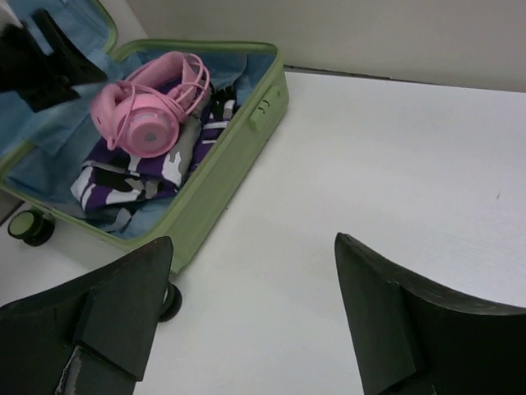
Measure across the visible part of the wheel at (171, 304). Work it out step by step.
Real span ≈ 4.7 cm
Opposite edges: (167, 320), (176, 287)
Span in pixels = sqrt((176 - 167)^2 + (320 - 287)^2) = 34 px
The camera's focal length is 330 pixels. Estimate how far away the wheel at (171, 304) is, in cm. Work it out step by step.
Depth = focal length * real span / span in pixels = 330 * 4.7 / 34 = 45.6 cm
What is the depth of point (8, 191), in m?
0.54
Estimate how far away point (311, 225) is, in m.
0.47
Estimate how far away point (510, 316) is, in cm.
4.4
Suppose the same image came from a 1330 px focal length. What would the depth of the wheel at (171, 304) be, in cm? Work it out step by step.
Depth = focal length * real span / span in pixels = 1330 * 4.7 / 34 = 183.9 cm
